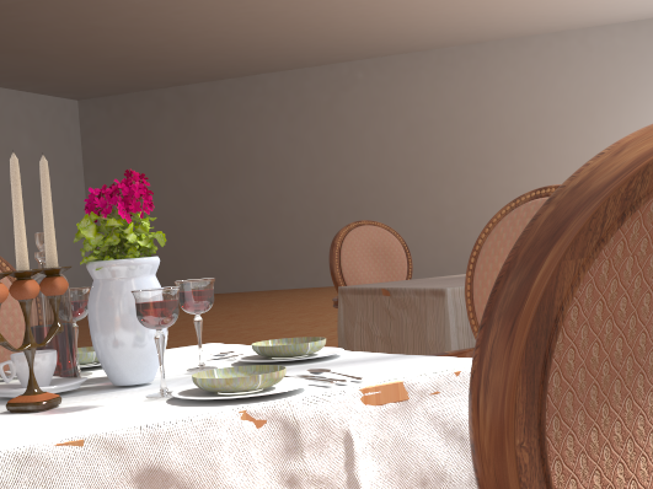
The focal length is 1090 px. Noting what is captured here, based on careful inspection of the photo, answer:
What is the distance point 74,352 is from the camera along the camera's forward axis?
1.58 m

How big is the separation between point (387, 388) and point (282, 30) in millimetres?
15173

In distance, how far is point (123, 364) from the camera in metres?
1.47

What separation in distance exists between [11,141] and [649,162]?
19.5 metres

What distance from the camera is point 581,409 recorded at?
30.4 inches

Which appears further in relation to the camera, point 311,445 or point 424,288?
point 424,288

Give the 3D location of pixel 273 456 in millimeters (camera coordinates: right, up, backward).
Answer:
(-62, -246, -1261)

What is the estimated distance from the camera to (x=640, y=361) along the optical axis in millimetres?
807

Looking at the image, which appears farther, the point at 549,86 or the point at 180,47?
the point at 549,86

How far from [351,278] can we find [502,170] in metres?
14.4

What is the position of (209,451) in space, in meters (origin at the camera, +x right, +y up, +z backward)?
(-0.13, -0.23, -1.20)

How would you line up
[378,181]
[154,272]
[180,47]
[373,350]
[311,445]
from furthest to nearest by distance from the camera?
[378,181]
[180,47]
[373,350]
[154,272]
[311,445]

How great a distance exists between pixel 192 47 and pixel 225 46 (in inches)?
20.7

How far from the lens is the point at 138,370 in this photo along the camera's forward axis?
1481 mm

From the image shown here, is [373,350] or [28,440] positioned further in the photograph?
[373,350]

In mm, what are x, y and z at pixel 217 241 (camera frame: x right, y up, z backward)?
(-2072, 57, -20537)

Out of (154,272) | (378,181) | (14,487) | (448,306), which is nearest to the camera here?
(14,487)

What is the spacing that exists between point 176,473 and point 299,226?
18.8m

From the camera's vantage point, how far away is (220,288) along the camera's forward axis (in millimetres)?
20542

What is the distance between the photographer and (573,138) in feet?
60.1

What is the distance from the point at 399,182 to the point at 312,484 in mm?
18147

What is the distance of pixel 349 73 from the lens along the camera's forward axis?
19.6 metres

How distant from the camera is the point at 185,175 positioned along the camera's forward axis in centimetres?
2072
